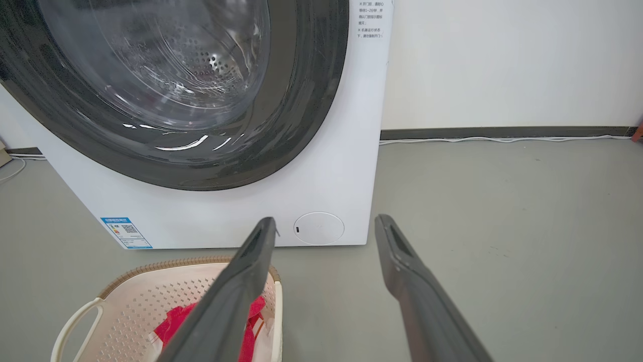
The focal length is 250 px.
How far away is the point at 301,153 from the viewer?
0.436 m

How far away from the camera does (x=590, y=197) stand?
2.266 ft

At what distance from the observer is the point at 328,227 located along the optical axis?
0.562 meters

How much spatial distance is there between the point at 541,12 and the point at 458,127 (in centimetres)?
42.8

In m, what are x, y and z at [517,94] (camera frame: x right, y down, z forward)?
(0.753, -0.409, 0.933)

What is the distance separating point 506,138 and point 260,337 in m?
1.133

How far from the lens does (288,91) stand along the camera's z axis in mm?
357

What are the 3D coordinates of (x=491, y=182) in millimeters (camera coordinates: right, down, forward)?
(536, -57, 779)

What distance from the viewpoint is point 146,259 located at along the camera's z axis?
632 mm

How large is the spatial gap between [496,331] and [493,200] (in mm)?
402

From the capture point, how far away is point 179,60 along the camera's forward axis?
383 mm

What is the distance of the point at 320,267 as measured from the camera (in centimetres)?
58.2

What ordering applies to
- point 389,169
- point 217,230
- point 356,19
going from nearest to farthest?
point 356,19, point 217,230, point 389,169

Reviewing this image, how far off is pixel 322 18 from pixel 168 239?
0.574 m

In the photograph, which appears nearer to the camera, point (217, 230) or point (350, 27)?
point (350, 27)

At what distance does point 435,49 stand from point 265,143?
76.4cm

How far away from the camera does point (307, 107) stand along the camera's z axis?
367mm

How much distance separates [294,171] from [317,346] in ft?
1.061

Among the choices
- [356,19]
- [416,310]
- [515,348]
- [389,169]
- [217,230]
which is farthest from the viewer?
[389,169]

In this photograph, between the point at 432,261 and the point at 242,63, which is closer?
the point at 242,63

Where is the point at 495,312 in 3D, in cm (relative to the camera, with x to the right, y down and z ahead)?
(33.4, 21.7, 47.0)

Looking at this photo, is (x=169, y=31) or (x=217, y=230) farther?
(x=217, y=230)

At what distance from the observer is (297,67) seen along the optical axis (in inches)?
13.23
